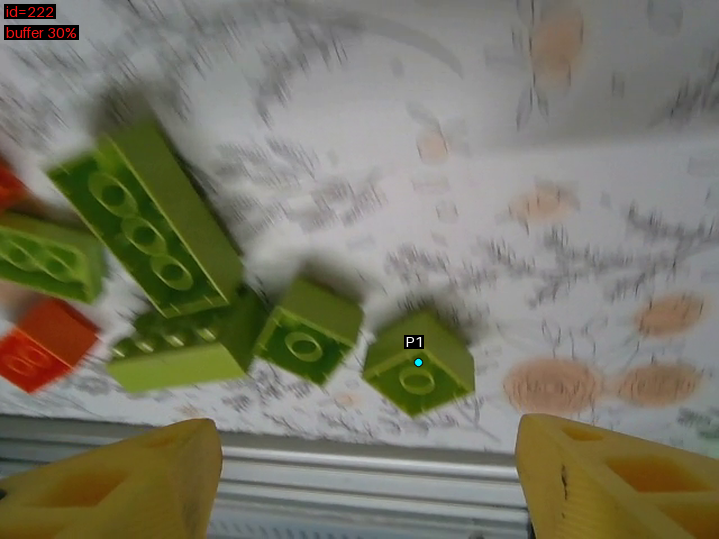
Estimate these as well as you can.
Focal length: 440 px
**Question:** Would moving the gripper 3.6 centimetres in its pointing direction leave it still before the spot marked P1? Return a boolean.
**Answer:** true

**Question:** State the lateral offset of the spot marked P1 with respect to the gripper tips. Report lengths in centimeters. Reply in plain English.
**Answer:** That's 2.0 centimetres right.

